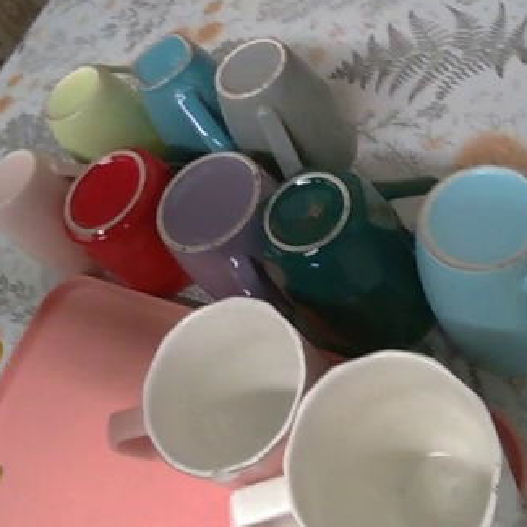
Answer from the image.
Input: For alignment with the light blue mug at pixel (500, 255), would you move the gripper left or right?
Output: right
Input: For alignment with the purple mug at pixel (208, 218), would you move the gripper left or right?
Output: left
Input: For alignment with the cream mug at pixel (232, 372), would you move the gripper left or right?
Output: left
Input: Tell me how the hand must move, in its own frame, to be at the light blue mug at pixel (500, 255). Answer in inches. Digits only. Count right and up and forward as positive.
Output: [4.1, -2.5, 6.6]
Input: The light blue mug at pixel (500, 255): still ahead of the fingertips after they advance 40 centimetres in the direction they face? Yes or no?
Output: No.
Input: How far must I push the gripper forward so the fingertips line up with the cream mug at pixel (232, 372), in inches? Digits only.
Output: 7.8
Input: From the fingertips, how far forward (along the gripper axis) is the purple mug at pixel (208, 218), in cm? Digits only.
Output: 27.6
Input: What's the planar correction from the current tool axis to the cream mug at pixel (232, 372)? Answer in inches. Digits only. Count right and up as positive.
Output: [-0.6, -6.0]
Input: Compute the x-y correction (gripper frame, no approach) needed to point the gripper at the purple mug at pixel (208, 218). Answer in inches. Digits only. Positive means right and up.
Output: [-1.2, -3.9]
